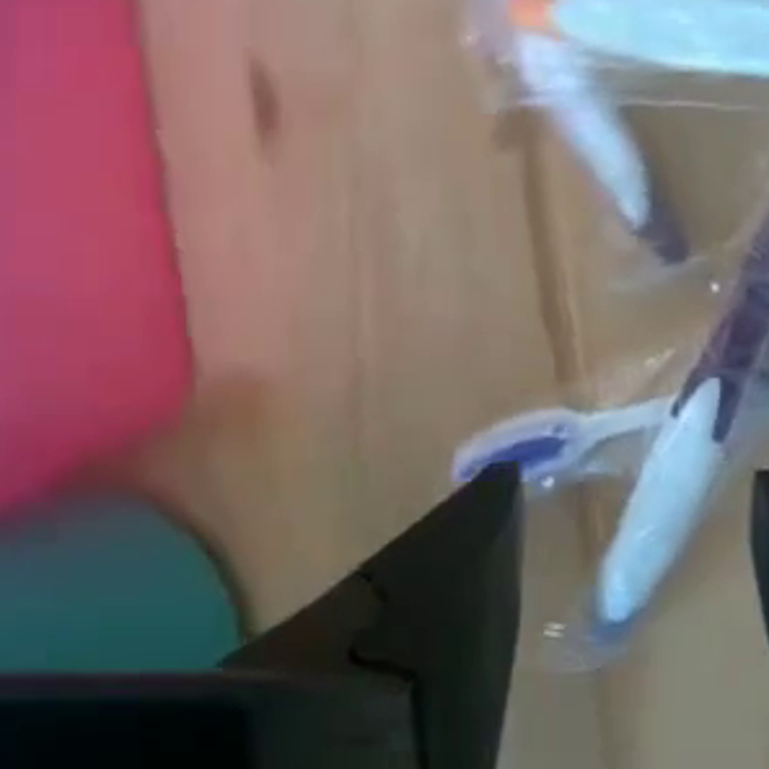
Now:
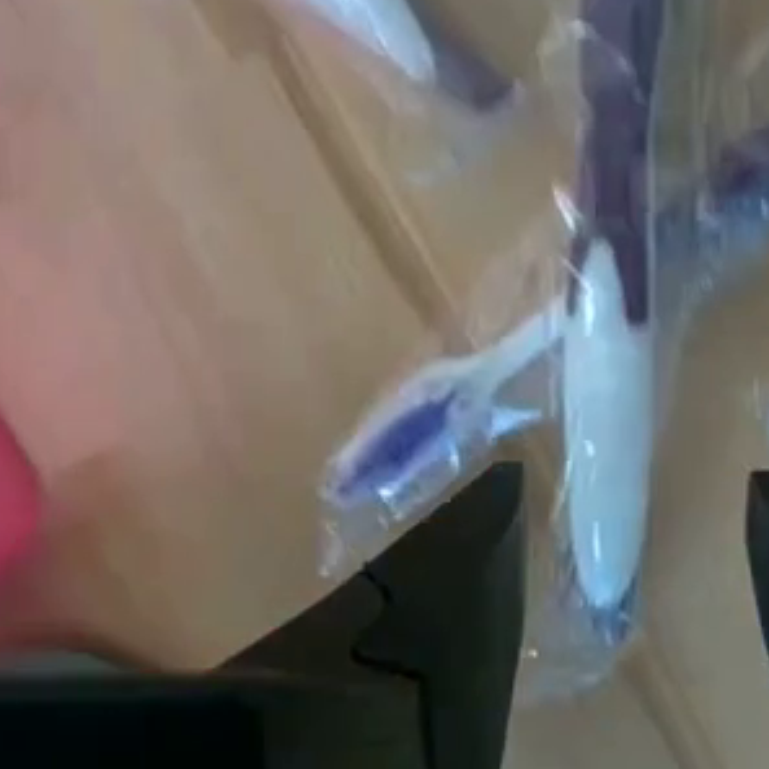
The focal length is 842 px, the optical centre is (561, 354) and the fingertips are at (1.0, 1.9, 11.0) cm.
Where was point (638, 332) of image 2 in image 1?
[715, 444]
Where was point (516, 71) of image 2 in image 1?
[702, 249]
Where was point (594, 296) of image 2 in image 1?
[694, 410]
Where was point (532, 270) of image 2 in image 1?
[657, 375]
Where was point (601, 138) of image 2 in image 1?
[742, 315]
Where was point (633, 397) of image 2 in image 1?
[697, 486]
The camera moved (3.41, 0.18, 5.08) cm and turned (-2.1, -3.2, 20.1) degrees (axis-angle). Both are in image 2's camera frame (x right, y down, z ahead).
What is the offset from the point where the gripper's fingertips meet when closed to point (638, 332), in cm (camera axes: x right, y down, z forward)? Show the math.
In image 1: (715, 444)
Lens distortion: small
Corrected for the turn = (715, 444) rotated by (2.1, 3.2, -20.1) degrees = (779, 347)
Disparity in x = 779 − 638 = 141 px
Pixels from centre = 779 − 561 = 218 px
Depth = (focal length × move right − pixels from centre × move ahead) / disparity = (842 × 3.41 − 218 × 5.08) / 141 = (2871.22 − 1107.44) / 141 = 1763.78 / 141 = 12.5 cm
Right of the camera = (x − centre x) × depth / focal length = (638 − 561) × 12.5 / 842 = 1.1 cm
Down from the camera = (y − centre y) × depth / focal length = (332 − 354) × 12.5 / 842 = -0.3 cm
From the fingertips = (right, down, depth) − fingertips = (1.1, -0.3, 12.5) − (1.0, 1.9, 11.0) = (0.1, -2.2, 1.5) cm
Between the fingers? no
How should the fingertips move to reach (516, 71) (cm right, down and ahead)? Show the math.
In image 1: (702, 249)
Lens distortion: small
Corrected for the turn = (702, 249) rotated by (2.1, 3.2, -20.1) degrees = (700, 166)
Disparity in x = 700 − 516 = 184 px
Pixels from centre = 700 − 561 = 139 px
Depth = (focal length × move right − pixels from centre × move ahead) / disparity = (842 × 3.41 − 139 × 5.08) / 184 = (2871.22 − 706.12) / 184 = 2165.1 / 184 = 11.8 cm
Right of the camera = (x − centre x) × depth / focal length = (516 − 561) × 11.8 / 842 = -0.6 cm
Down from the camera = (y − centre y) × depth / focal length = (71 − 354) × 11.8 / 842 = -4.0 cm
From the fingertips = (right, down, depth) − fingertips = (-0.6, -4.0, 11.8) − (1.0, 1.9, 11.0) = (-1.6, -5.9, 0.8) cm
Between the fingers? no
